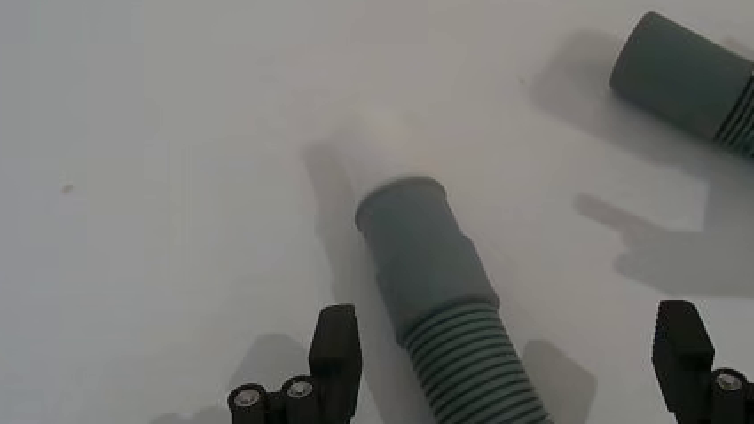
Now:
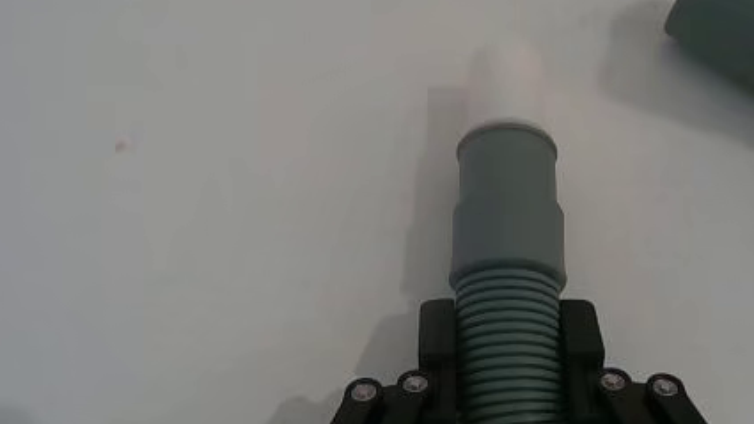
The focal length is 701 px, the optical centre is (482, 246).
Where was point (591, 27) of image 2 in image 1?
[538, 75]
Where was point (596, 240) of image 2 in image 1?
[539, 274]
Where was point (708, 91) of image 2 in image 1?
[644, 138]
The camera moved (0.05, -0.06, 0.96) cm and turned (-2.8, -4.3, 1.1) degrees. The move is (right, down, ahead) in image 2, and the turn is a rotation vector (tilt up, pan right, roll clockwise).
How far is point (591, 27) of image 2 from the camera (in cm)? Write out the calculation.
Same point in image 1: (538, 75)
Lens distortion: small
Corrected for the turn = (538, 75) rotated by (2.8, 4.3, -1.1) degrees = (589, 35)
Disparity in y = 35 − 27 = 8 px, too small to triangulate
Estimated depth ≈ 19.2 cm
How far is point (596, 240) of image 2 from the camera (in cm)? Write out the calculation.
Same point in image 1: (539, 274)
Lens distortion: small
Corrected for the turn = (539, 274) rotated by (2.8, 4.3, -1.1) degrees = (593, 238)
Disparity in x = 593 − 596 = -3 px, too small to triangulate
Estimated depth ≈ 16.0 cm
